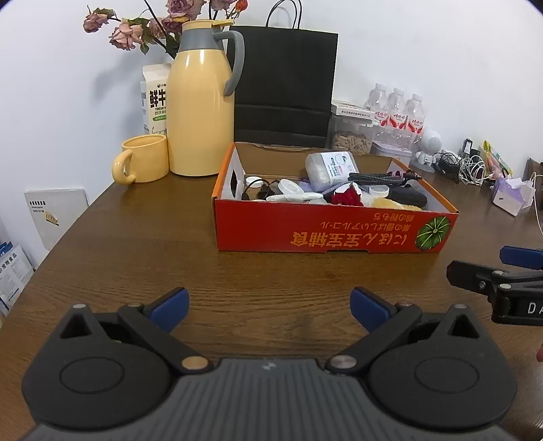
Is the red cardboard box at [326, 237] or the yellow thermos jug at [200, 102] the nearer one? That's the red cardboard box.
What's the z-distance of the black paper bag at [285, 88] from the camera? The black paper bag at [285, 88] sits about 20.5 in away.
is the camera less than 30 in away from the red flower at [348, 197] yes
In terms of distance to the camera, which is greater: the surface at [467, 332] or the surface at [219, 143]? The surface at [219, 143] is more distant.
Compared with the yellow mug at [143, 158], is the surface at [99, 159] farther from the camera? yes
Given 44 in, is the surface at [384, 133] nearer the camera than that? yes
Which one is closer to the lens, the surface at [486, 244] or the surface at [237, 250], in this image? Pretty sure it's the surface at [237, 250].
